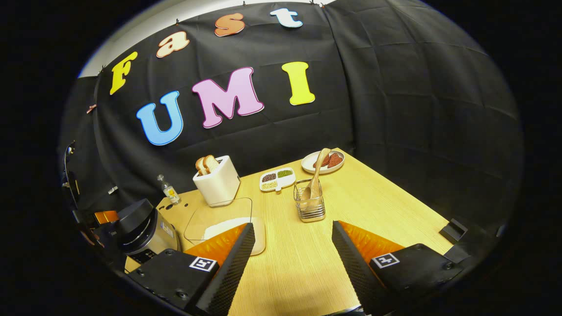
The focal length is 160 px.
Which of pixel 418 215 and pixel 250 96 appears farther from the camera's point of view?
pixel 250 96

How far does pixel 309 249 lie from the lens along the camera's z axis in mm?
321

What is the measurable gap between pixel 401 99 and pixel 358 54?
0.460 meters

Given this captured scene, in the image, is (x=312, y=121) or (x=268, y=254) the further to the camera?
(x=312, y=121)

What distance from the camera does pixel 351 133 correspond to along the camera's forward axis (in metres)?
1.060

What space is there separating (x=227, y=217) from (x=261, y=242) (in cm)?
25.3

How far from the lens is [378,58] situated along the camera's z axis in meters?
0.632

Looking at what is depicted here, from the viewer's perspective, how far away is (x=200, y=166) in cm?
57.7

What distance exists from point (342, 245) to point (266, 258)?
0.316 metres

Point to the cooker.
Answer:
(140,225)

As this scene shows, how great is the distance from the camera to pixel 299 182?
46.9 centimetres

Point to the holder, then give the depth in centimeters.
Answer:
(310,205), 40.0 centimeters

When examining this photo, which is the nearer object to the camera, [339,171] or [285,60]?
[339,171]

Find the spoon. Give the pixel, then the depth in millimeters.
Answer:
[315,173], 444 millimeters

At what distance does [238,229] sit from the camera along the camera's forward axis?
128 mm

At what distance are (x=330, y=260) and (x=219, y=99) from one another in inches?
36.01

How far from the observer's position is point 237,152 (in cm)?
88.3

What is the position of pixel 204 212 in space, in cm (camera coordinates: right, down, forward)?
(-33.7, 26.9, 58.8)

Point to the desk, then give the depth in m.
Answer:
[295,269], 0.270 m

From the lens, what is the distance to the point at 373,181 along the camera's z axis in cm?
49.8

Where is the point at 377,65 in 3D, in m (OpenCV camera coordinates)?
(0.586, -0.652, 0.674)
